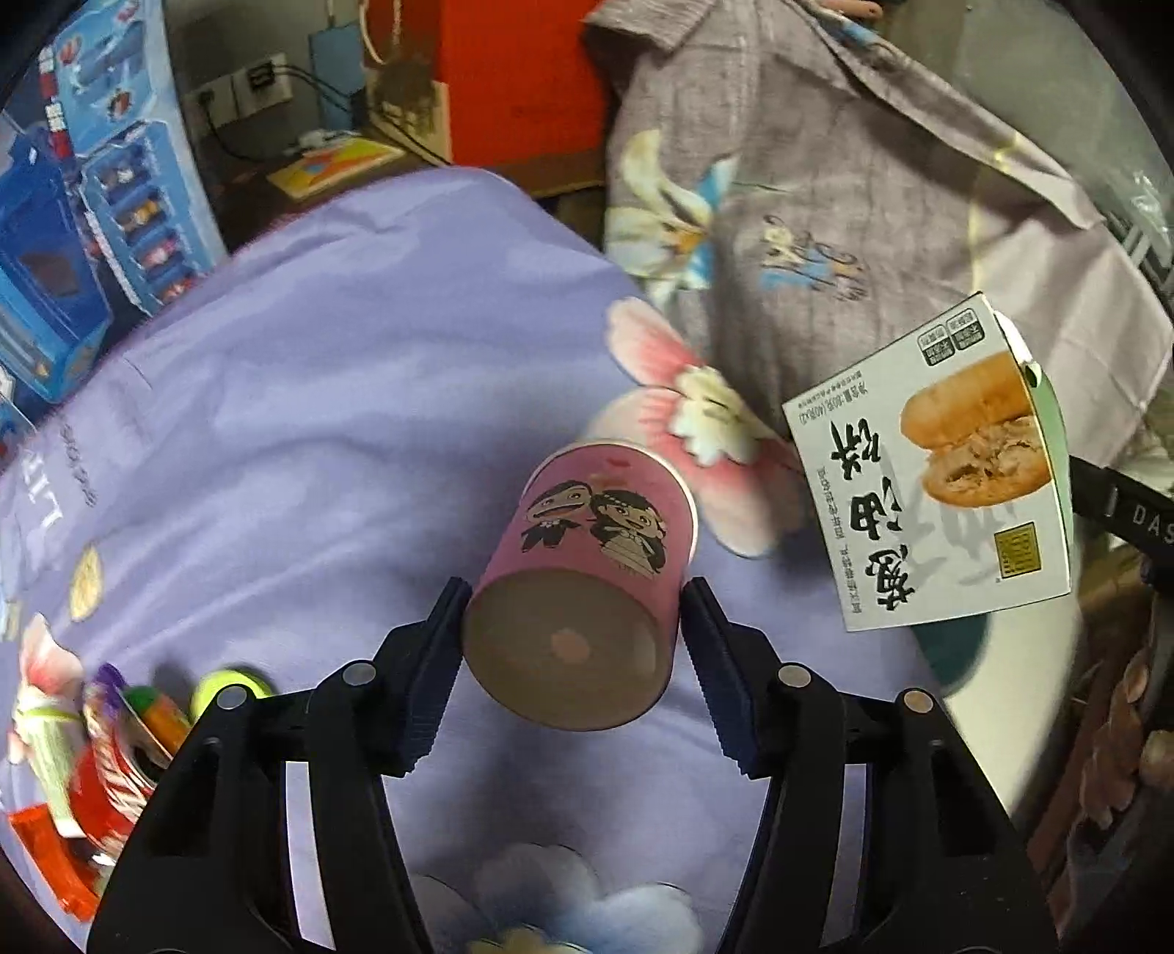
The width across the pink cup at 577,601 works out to 46 millimeters.
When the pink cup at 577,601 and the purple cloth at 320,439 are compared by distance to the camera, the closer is the pink cup.
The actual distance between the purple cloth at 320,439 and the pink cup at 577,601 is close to 204 millimeters.
